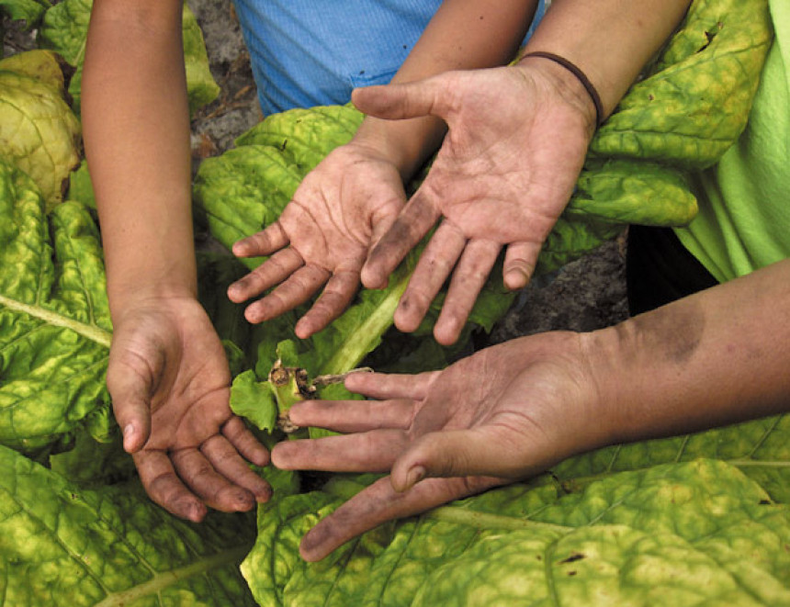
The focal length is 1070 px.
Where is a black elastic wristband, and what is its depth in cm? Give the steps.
Position in the image: (578, 76)
Edges: (535, 50), (603, 118)
Size in the image = sqrt((603 - 535)^2 + (118 - 50)^2) = 96 px
True size ≈ 5.2 cm
Distance from the camera = focal length * true size / size in the image = 1070 * 5.2 / 96 = 58.0 cm
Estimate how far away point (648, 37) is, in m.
0.591
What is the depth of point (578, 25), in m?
0.595
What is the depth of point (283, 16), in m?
0.774
